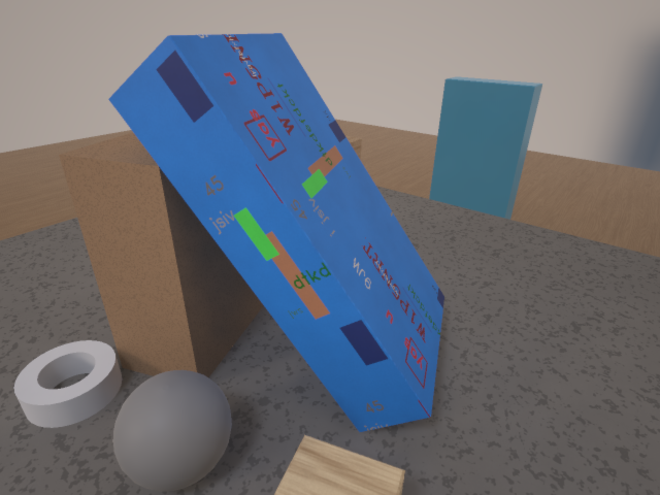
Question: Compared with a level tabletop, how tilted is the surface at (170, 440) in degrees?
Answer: 50

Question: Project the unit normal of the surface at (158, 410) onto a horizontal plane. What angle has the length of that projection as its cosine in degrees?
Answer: 67

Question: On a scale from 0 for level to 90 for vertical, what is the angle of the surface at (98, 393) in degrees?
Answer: 90

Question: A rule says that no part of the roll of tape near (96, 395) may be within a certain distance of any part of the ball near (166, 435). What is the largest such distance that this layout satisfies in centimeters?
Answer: 4.3

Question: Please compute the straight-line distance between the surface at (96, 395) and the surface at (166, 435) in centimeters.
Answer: 9.4

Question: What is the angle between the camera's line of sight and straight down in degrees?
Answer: 62

